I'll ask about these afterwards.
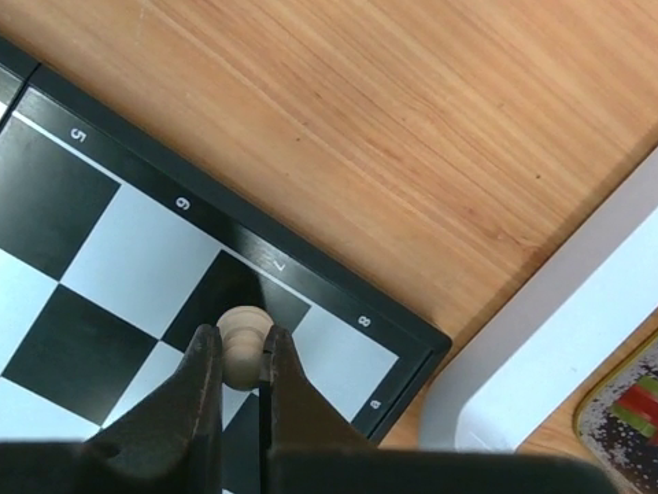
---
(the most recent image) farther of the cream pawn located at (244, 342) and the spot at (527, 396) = The spot at (527, 396)
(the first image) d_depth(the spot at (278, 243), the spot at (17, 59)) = 26 mm
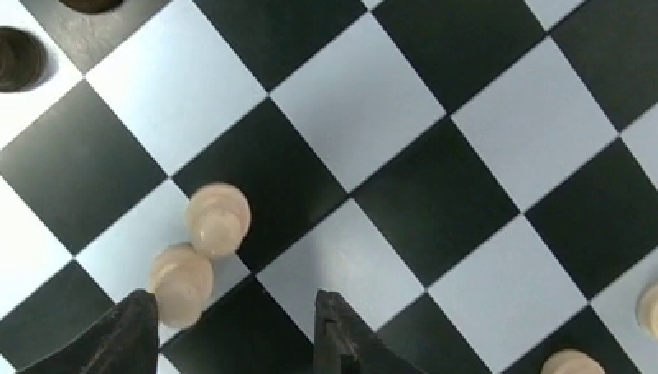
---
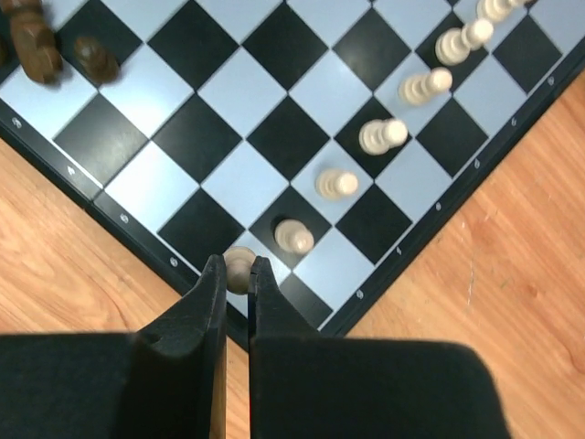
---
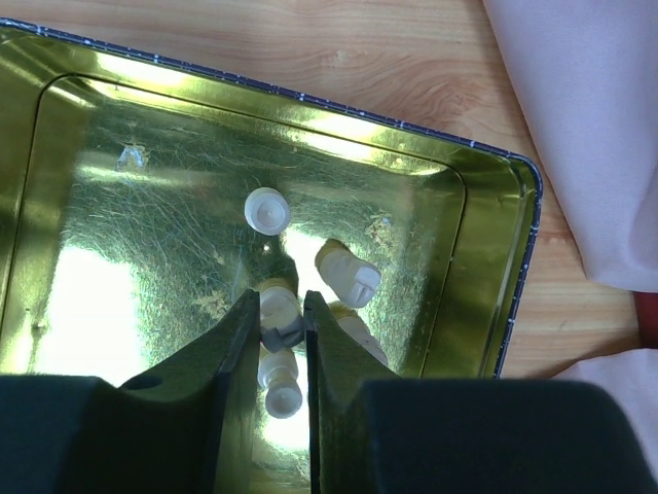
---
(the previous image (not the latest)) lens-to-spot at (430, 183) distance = 215 mm
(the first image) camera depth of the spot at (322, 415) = 88 mm
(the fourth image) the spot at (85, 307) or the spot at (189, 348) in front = The spot at (189, 348)
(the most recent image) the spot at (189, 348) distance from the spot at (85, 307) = 97 mm
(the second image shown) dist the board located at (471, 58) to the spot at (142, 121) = 83 mm
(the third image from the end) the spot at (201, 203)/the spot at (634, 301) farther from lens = The spot at (634, 301)
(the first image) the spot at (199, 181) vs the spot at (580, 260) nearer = The spot at (199, 181)
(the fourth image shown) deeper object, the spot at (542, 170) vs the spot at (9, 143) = The spot at (542, 170)
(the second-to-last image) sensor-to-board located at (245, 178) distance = 194 mm
